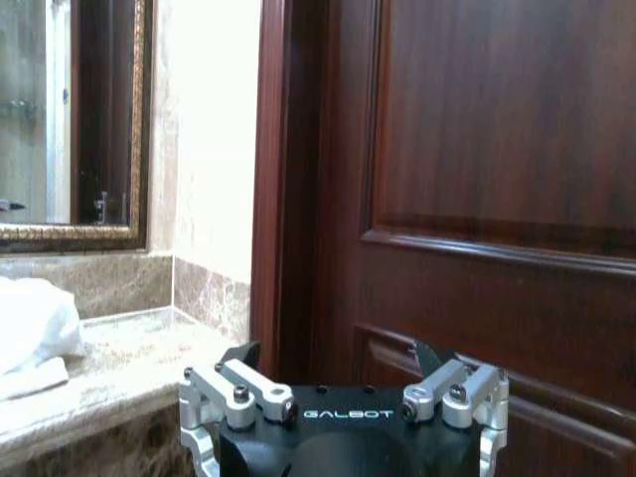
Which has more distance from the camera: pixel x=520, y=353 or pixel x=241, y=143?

pixel x=241, y=143

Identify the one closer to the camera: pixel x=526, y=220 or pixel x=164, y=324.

pixel x=526, y=220

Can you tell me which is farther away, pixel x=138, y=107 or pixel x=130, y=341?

pixel x=138, y=107

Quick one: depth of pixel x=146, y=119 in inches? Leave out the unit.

32

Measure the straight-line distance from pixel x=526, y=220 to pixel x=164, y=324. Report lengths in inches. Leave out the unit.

30

